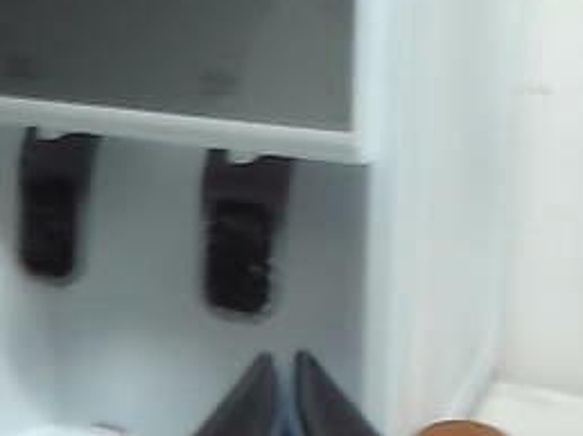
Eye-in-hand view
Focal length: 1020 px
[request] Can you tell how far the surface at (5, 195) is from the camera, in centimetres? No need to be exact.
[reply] 53
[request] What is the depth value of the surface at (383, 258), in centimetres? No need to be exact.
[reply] 43
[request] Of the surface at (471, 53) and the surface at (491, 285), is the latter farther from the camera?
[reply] Yes.
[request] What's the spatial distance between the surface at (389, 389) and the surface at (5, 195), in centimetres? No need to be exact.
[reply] 22
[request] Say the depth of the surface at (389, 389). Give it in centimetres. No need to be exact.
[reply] 45
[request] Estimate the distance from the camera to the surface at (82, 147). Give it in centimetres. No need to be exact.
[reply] 48
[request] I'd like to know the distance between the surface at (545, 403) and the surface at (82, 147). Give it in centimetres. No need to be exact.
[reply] 34
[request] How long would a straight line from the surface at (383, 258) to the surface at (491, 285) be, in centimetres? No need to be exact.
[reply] 21
